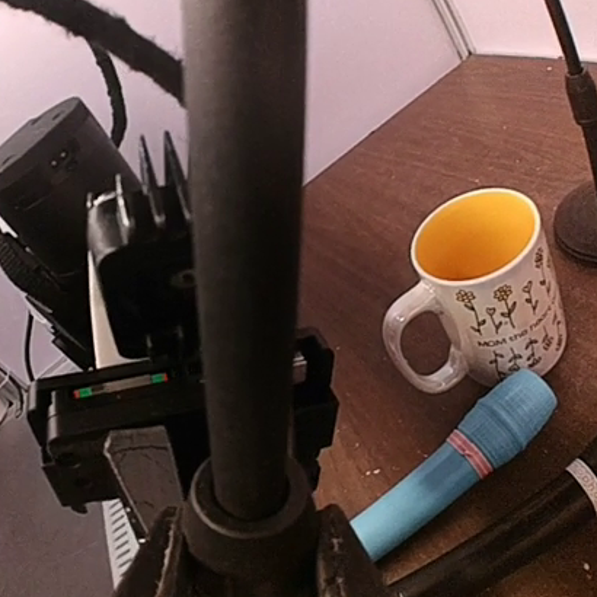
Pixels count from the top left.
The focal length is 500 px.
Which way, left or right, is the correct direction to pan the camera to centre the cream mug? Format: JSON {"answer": "right"}
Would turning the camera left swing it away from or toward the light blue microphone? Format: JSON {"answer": "away from"}
